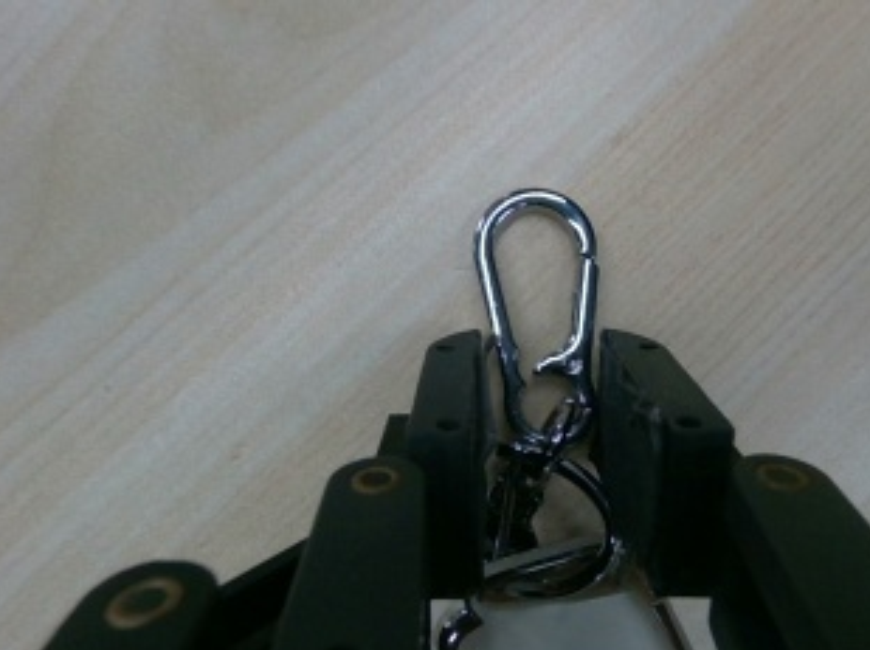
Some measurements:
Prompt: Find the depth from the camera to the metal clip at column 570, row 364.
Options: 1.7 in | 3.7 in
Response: 3.7 in

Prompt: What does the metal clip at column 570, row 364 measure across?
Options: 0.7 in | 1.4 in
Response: 0.7 in

